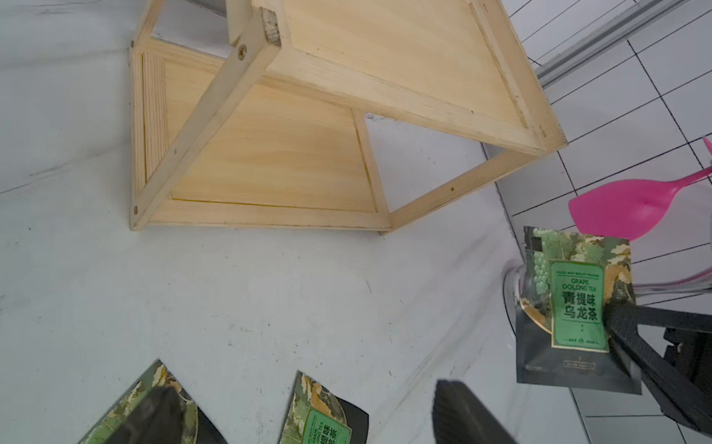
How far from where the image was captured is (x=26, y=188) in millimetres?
263

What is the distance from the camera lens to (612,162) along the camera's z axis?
74.2 cm

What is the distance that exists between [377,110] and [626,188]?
19.83 inches

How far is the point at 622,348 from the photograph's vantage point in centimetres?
26.6

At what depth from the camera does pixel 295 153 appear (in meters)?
0.44

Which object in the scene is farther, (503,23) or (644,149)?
(644,149)

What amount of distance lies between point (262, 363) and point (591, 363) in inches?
9.40

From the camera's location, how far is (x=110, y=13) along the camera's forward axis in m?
0.35

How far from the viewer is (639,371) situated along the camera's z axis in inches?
10.43

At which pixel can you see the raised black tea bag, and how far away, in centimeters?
[575, 308], 27.0 centimeters

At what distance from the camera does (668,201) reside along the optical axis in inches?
23.10

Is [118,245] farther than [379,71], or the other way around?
[118,245]

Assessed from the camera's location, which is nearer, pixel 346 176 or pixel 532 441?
pixel 346 176

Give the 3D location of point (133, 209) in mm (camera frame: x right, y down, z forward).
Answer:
(-177, -9, 295)

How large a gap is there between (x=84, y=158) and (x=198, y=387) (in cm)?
19.7

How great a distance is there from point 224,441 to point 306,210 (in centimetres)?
20.4

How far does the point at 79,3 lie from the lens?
33.1 centimetres

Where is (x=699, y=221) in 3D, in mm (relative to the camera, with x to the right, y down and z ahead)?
(487, -8, 667)
